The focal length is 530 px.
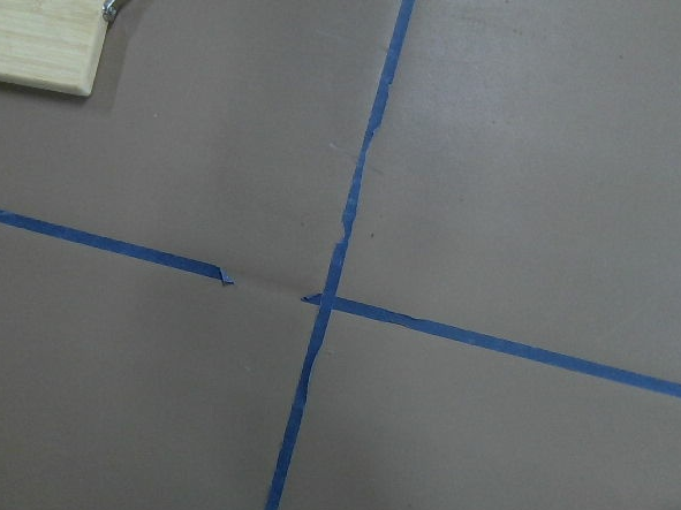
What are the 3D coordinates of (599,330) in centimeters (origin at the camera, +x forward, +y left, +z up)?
(40.3, -19.6, -5.8)

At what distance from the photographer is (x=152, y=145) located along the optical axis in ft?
1.368

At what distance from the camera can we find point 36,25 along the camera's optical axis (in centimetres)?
41.0

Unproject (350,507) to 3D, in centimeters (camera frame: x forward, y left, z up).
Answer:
(39.4, -0.8, -18.7)

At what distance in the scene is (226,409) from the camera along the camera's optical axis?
40.0 centimetres

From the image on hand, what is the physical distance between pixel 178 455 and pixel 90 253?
6.59 inches

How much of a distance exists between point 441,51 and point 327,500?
14.00 inches

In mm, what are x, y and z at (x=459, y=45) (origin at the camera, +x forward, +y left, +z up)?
(421, -94, 166)

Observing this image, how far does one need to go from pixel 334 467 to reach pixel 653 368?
0.251 meters

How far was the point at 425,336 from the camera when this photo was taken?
0.404 meters

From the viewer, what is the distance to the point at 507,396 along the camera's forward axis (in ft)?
1.311

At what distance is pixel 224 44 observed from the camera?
1.388 ft

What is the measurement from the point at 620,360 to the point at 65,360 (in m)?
0.420

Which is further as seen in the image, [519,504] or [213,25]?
[213,25]

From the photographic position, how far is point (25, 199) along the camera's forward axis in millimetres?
414

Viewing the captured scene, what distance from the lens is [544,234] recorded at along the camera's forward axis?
40.9 centimetres

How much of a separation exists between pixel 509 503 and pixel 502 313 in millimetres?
140

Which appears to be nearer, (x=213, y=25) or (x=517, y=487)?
(x=517, y=487)

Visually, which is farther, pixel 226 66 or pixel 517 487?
pixel 226 66

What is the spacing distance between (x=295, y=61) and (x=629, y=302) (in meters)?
0.318

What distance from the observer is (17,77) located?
40.9 cm
